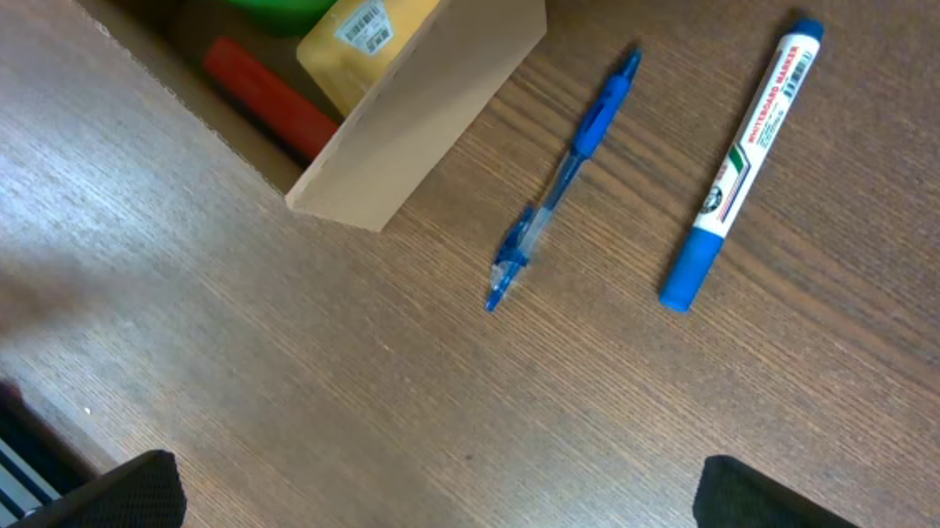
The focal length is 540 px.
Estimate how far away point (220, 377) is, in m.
0.316
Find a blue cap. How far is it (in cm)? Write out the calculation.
Position in the image: (704, 242)
Opposite edges: (672, 306), (709, 232)
Size in the image = √((709 - 672)² + (306 - 232)²) = 83 px
Physical size ≈ 3.8 cm
Depth = focal length × physical size / size in the image = 540 × 3.8 / 83 = 24.7 cm
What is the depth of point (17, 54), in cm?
34.9
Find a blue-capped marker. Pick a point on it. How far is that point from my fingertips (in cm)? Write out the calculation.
Where the fingertips would meet: pixel (440, 478), depth ≈ 9.5 cm
Blue-capped marker: pixel (800, 45), depth ≈ 23.5 cm
Forward = object depth - fingertip depth = 23.5 - 9.5 = 14.0 cm
Right of the fingertips ≈ 15.8 cm
Down from the fingertips ≈ -13.8 cm
Straight-line distance = √(forward² + right² + down²) = √(14.0² + 15.8² + (-13.8)²) = 25.2 cm
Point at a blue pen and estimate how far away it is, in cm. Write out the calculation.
Position in the image: (515, 254)
Opposite edges: (488, 296), (641, 52)
Size in the image = √((641 - 488)² + (296 - 52)²) = 288 px
Physical size ≈ 13.9 cm
Depth = focal length × physical size / size in the image = 540 × 13.9 / 288 = 26.1 cm
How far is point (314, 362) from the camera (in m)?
0.303
